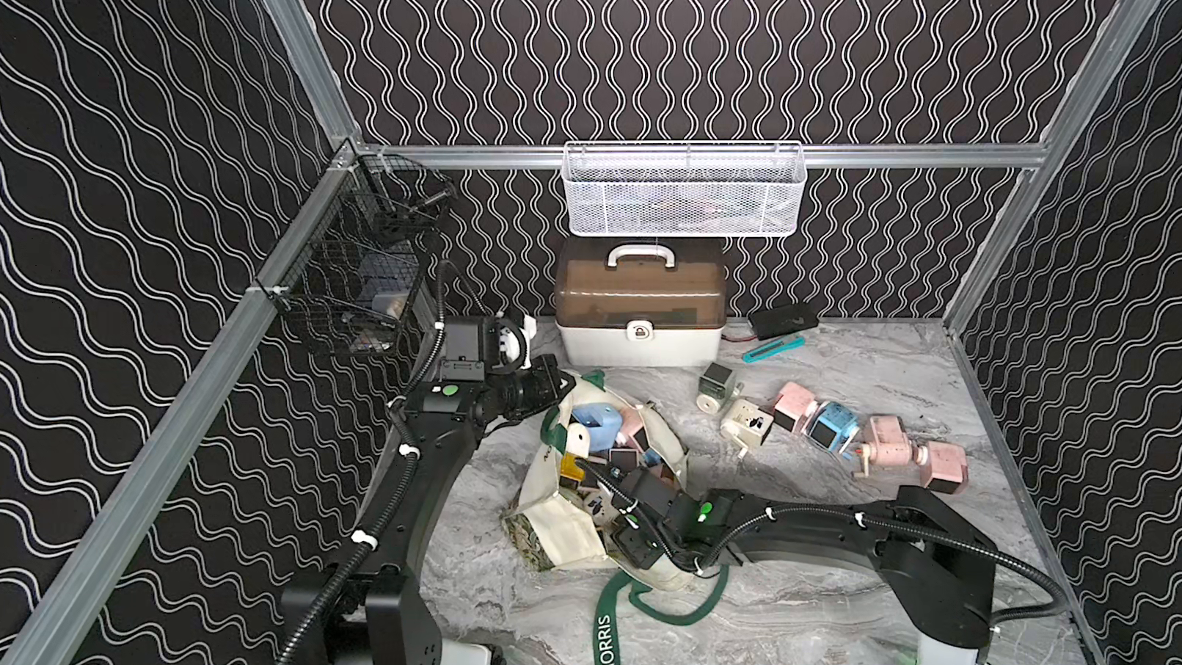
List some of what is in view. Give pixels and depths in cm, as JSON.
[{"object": "green pencil sharpener", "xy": [716, 383], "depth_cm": 101.5}, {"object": "cream white pencil sharpener", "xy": [744, 423], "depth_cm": 100.3}, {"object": "white wire mesh basket", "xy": [753, 185], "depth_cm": 61.1}, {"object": "black wire basket", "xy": [348, 281], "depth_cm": 95.3}, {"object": "teal utility knife", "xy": [767, 349], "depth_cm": 116.6}, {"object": "black battery pack", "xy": [775, 322], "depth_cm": 120.1}]
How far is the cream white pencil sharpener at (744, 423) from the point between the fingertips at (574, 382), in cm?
34.2
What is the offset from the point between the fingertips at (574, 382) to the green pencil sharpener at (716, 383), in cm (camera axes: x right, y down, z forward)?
23.3, 0.4, 18.8
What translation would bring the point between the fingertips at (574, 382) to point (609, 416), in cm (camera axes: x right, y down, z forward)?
4.5, 5.8, 8.2
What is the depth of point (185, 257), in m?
0.616
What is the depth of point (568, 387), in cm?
80.1
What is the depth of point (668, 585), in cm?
80.2
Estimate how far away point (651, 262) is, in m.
1.029
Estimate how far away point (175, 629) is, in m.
0.601
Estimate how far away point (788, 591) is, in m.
0.862
